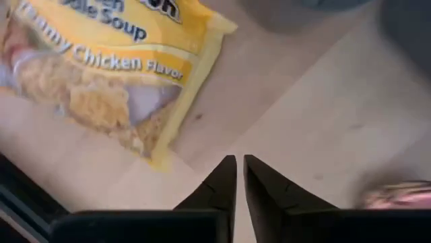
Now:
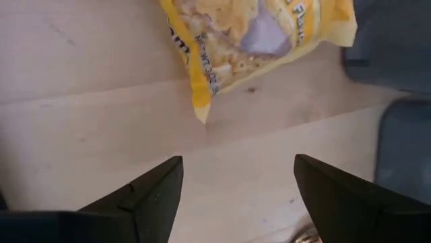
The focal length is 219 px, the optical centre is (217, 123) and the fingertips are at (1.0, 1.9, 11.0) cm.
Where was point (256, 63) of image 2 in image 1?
[156, 118]
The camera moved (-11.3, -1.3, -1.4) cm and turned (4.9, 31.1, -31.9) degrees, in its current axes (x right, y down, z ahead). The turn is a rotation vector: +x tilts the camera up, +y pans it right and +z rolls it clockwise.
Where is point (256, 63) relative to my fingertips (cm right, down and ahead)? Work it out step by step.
Match in image 1: (156, 118)
Lens distortion: small
Corrected for the turn = (156, 118) rotated by (-4.9, -31.1, 31.9) degrees = (8, 54)
Shift in x = 8 - 256 = -248 px
Pixels from centre = 8 - 217 = -209 px
Depth = (focal length × move right - pixels from centre × move ahead) / shift = (219 × (-11.3) - (-209) × (-1.4)) / (-248) = (-2474.7 - 292.6) / (-248) = -2767.3 / (-248) = 11.2 cm
Right of the camera = (x - centre x) × depth / focal length = (256 - 217) × 11.2 / 219 = 2.0 cm
Down from the camera = (y - centre y) × depth / focal length = (63 - 123) × 11.2 / 219 = -3.1 cm
Offset = (right, down, depth) - fingertips = (2.0, -3.1, 11.2) - (1.0, 1.9, 11.0) = (1.0, -5.0, 0.2) cm
Would the fingertips close on that exact spot? no
